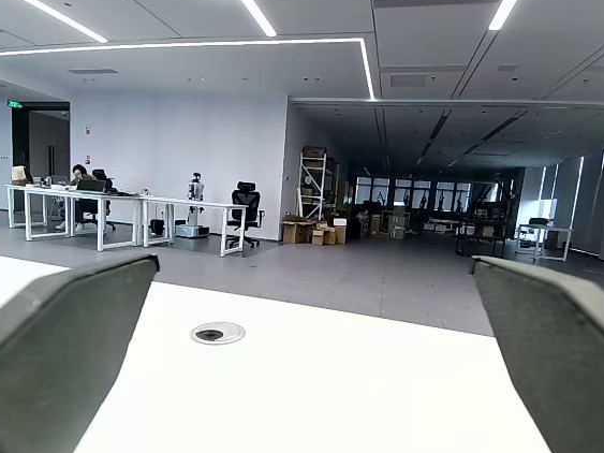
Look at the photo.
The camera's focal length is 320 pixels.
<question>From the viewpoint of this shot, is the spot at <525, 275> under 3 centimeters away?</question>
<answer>No.</answer>
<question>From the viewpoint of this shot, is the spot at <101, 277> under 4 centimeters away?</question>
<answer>No.</answer>
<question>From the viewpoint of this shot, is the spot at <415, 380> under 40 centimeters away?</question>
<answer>Yes.</answer>
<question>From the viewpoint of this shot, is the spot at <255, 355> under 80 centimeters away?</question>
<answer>Yes.</answer>
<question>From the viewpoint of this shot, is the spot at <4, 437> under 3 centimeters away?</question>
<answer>No.</answer>
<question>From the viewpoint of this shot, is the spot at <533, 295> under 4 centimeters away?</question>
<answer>No.</answer>
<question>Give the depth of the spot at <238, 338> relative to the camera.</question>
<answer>Around 35.8 centimeters.</answer>
